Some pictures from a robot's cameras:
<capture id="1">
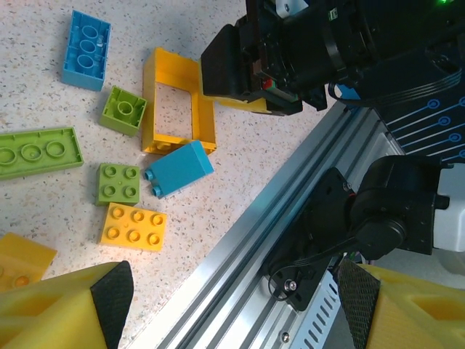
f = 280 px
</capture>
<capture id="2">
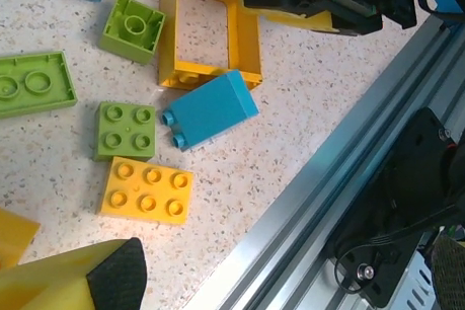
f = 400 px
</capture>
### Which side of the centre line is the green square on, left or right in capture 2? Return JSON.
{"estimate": "left"}

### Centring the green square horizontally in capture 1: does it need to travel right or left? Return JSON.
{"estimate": "right"}

